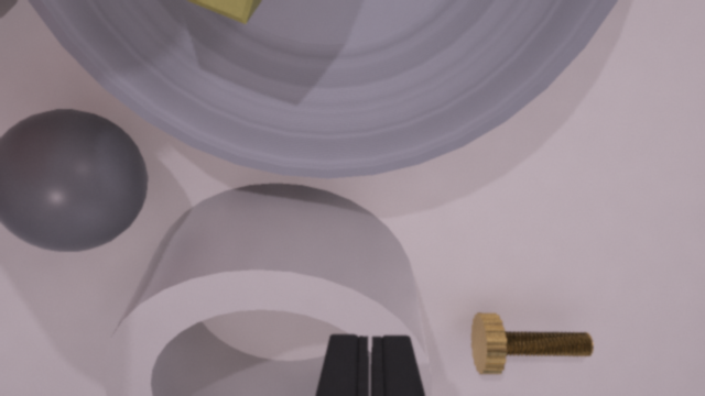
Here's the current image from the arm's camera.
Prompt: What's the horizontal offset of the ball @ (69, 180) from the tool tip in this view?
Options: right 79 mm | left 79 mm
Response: left 79 mm

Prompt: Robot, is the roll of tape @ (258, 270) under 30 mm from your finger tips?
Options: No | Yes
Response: No

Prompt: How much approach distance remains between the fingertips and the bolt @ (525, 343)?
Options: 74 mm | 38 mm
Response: 74 mm

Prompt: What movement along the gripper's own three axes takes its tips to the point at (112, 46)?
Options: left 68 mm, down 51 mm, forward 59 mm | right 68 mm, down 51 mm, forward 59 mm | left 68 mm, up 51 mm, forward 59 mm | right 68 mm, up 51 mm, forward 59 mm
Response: left 68 mm, up 51 mm, forward 59 mm

